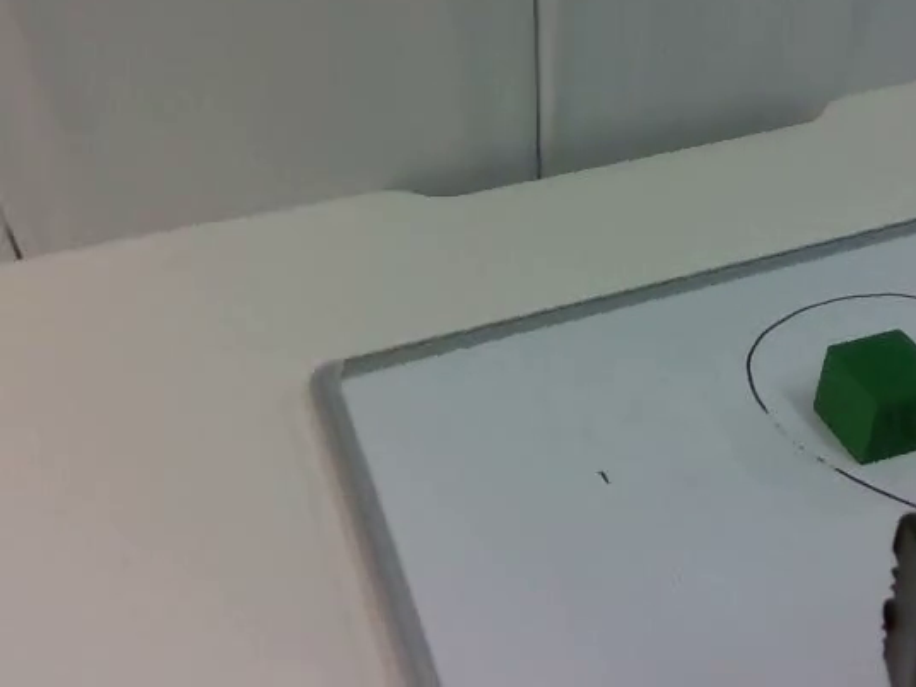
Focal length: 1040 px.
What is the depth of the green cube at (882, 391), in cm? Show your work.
Real span ≈ 6.7 cm
Edges: (869, 337), (898, 455)
Span in pixels = √((898 - 869)² + (455 - 337)²) = 122 px
Distance = focal length · real span / span in pixels = 1040 · 6.7 / 122 = 57.1 cm
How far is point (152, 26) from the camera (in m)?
0.696
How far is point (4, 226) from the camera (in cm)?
74.0
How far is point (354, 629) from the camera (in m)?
0.496
